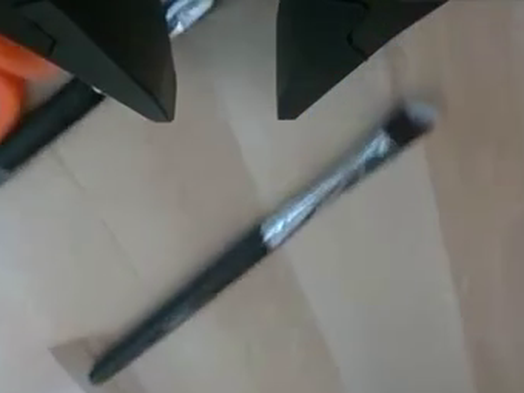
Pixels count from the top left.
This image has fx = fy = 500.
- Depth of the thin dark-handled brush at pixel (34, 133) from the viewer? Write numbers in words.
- Twelve centimetres
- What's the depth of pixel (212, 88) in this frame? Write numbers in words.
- Eleven centimetres
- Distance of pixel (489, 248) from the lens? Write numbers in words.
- Fourteen centimetres
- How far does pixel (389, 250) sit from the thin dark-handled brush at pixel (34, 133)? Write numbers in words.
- Ten centimetres
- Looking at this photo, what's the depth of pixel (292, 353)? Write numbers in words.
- Seventeen centimetres
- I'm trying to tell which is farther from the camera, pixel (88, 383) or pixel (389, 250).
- Pixel (88, 383)
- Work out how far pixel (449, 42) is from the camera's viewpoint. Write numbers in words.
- Eleven centimetres
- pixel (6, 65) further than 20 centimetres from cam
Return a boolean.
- False
